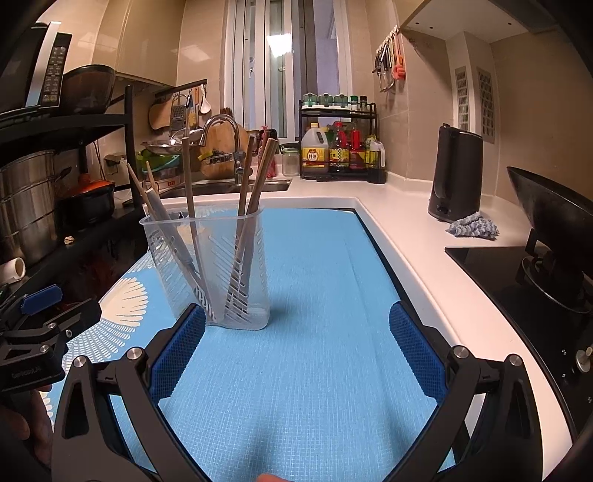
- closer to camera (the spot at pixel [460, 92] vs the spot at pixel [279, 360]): spot at pixel [279, 360]
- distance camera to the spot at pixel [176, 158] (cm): 107.9
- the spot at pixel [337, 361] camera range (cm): 22.6
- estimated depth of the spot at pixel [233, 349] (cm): 24.4
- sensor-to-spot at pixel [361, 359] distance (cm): 22.5
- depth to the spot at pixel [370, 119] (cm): 102.3
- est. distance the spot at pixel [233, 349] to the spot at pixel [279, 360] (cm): 5.7
